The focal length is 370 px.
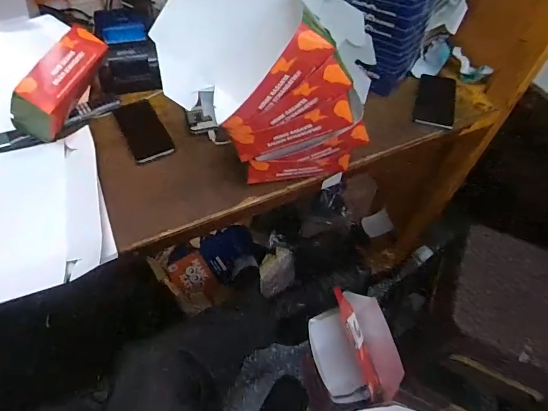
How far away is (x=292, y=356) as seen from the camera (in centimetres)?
118.4

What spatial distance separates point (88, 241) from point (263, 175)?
28.2 centimetres

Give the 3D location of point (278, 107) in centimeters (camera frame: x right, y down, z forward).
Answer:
(0.6, -13.3, 49.5)

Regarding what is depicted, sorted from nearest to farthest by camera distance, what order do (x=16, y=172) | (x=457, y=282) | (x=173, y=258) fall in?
(x=16, y=172)
(x=457, y=282)
(x=173, y=258)

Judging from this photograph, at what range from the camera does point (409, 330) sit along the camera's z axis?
118.2 centimetres

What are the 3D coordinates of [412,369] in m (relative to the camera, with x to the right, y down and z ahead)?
(0.430, 0.509, 1.187)

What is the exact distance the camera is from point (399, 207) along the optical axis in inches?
45.75

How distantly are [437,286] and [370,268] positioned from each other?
299 mm

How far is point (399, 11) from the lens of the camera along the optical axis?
66.3cm

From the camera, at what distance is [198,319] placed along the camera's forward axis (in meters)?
1.03

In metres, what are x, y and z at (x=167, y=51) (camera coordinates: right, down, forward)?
(-0.161, -0.232, 0.540)

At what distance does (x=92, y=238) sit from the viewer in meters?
0.51

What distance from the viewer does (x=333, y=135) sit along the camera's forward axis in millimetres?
550

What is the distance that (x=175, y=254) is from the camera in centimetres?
117.3

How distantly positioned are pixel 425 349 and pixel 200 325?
667 millimetres

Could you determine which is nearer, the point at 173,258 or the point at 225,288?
the point at 225,288

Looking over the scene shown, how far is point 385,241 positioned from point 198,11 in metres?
0.98

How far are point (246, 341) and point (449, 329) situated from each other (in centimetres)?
55.2

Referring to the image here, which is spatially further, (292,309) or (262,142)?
(292,309)

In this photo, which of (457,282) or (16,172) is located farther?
(457,282)

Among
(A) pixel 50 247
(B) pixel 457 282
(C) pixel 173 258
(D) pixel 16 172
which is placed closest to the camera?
(A) pixel 50 247

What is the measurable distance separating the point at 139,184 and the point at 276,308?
701 mm

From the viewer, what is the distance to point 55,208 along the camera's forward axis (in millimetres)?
576
